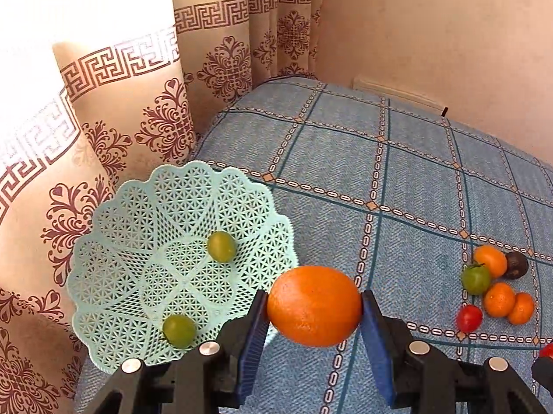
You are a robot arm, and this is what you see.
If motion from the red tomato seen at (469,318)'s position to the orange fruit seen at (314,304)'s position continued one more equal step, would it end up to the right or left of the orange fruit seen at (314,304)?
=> left
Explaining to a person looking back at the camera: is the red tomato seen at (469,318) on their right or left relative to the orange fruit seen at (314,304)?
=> left
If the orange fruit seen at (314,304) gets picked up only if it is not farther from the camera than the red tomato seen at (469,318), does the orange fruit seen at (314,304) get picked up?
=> yes
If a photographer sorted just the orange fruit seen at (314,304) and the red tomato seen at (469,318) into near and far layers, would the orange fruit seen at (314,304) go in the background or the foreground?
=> the foreground
